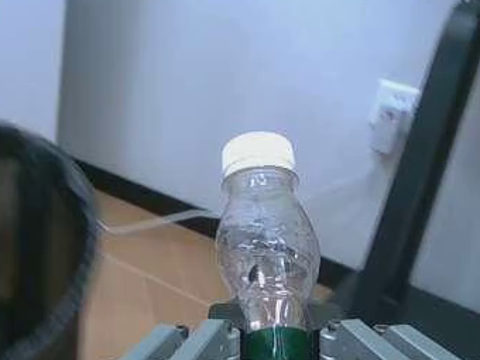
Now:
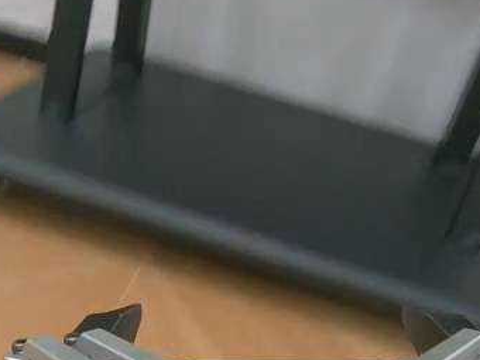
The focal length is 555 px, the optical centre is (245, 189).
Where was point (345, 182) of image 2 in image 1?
out of view
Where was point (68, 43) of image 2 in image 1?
[371, 304]
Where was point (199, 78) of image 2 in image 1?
[458, 316]
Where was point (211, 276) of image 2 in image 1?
out of view
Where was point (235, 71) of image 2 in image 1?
out of view
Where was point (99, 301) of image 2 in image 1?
out of view
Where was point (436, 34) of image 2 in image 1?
out of view
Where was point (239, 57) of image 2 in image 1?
out of view
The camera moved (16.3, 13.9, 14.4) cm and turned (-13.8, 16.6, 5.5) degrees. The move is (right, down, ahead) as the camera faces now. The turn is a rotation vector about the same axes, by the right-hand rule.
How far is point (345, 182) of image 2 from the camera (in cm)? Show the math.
Match in image 1: out of view, so can't triangulate
Estimated depth ~ 72.4 cm
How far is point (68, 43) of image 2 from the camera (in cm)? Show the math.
Match in image 1: (371, 304)
Lens distortion: small
Corrected for the turn = (371, 304) rotated by (13.8, -16.6, -5.5) degrees = (210, 162)
Disparity in x = 210 - 68 = 142 px
Pixels from centre = 210 - 245 = -35 px
Depth = (focal length * move right - pixels from centre * move ahead) / disparity = (555 * 16.3 - (-35) * 14.4) / 142 = (9046.5 - (-504)) / 142 = 9550.5 / 142 = 67.3 cm
